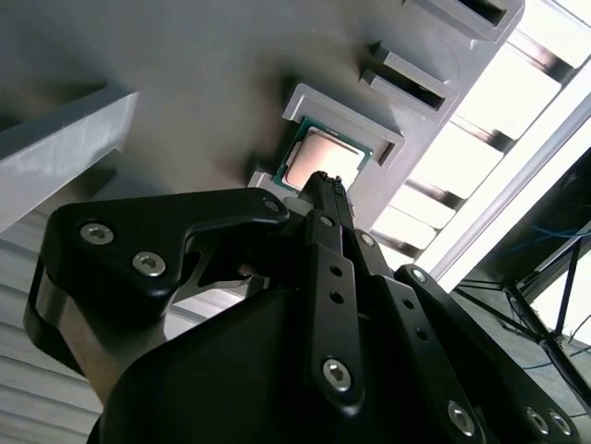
Operator: Please tell me the depth of the surface at [354, 296] as seen from the camera.
Robot: 8.8 centimetres
Operator: Camera-to-surface at [323, 241] range?
Robot: 10.8 centimetres
Operator: The surface at [223, 353] from the cpu @ [326, 155], distance?
Robot: 12.6 centimetres
Operator: The cpu @ [326, 155] or the surface at [496, 30], which one's closer?
Robot: the surface at [496, 30]
Operator: Less than 51 centimetres between the lens and the surface at [465, 192]? Write 1 for yes and 0 for no.
Robot: 1
